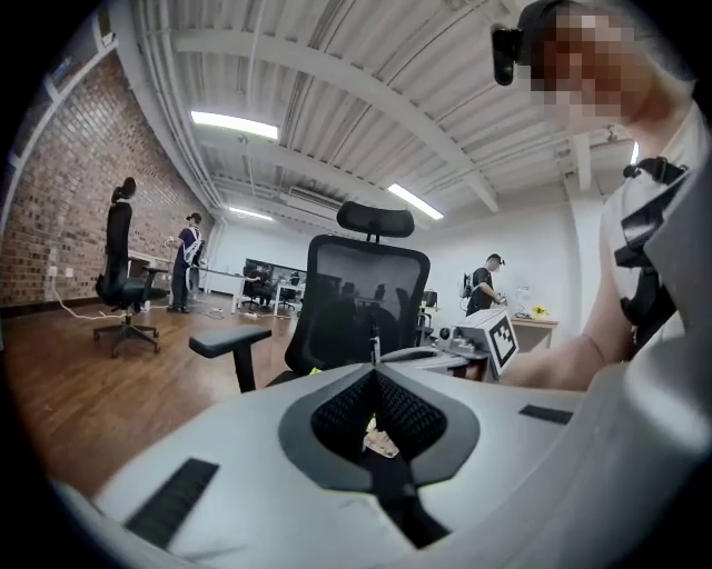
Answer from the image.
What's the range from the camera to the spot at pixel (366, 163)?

The depth is 8.1ft.

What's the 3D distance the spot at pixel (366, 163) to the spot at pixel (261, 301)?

~12.3ft

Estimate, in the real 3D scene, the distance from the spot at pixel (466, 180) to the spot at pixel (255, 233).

I'd say 15.4ft.

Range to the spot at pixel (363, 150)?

Looks like 7.2ft.

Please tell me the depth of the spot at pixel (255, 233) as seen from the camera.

Around 12.5ft.

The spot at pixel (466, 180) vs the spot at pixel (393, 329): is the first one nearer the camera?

no

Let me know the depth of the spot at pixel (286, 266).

I'd say 13.7ft.

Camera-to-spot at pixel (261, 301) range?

Roughly 12.1ft from the viewpoint.

